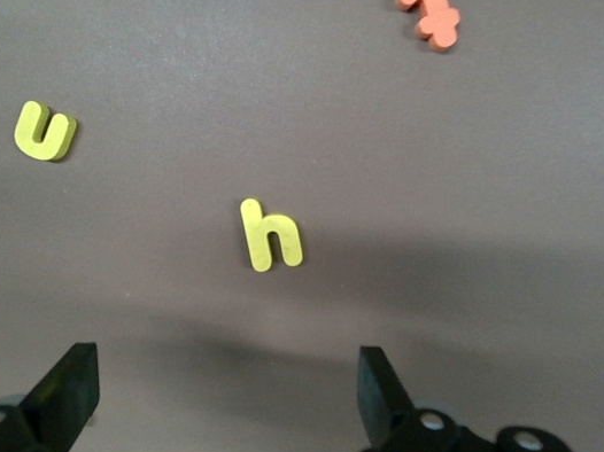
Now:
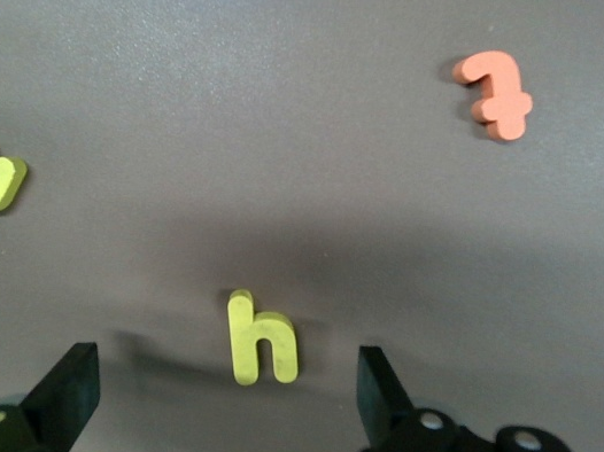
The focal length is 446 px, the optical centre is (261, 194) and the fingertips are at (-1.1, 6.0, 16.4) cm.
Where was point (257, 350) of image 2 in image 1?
[268, 242]
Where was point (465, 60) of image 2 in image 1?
out of view
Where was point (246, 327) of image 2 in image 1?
[257, 223]
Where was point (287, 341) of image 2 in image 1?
[290, 231]
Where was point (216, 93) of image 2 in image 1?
[214, 45]
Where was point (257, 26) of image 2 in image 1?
out of view
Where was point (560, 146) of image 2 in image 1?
[489, 47]
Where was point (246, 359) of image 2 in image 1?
[260, 250]
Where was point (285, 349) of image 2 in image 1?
[289, 238]
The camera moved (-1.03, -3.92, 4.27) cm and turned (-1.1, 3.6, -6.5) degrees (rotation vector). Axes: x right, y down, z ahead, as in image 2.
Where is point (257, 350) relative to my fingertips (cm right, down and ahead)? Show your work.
Same point in image 1: (268, 242)
Lens distortion: small
With the camera's turn undone = (268, 242) rotated by (1.1, -3.6, 6.5) degrees = (235, 232)
Shift in y = 232 - 350 = -118 px
Pixels from centre = 232 - 194 = 38 px
Depth = (focal length * move down - pixels from centre * move ahead) / shift = (446 * (-3.92) - 38 * 4.27) / (-118) = (-1748.32 - 162.26) / (-118) = -1910.58 / (-118) = 16.2 cm
Right of the camera = (x - centre x) * depth / focal length = (257 - 261) * 16.2 / 446 = -0.1 cm
Down from the camera = (y - centre y) * depth / focal length = (350 - 194) * 16.2 / 446 = 5.7 cm
From the fingertips = (right, down, depth) - fingertips = (-0.1, 5.7, 16.2) - (-1.1, 6.0, 16.4) = (1.0, -0.3, -0.2) cm
Between the fingers? yes
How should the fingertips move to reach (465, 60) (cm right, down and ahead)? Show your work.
Same point in image 1: out of view, so can't triangulate
Depth ≈ 14.6 cm
Right of the camera = (x - centre x) * depth / focal length = (465 - 261) * 14.6 / 446 = 6.7 cm
Down from the camera = (y - centre y) * depth / focal length = (60 - 194) * 14.6 / 446 = -4.4 cm
From the fingertips = (right, down, depth) - fingertips = (6.7, -4.4, 14.6) - (-1.1, 6.0, 16.4) = (7.8, -10.4, -1.8) cm
Between the fingers? no
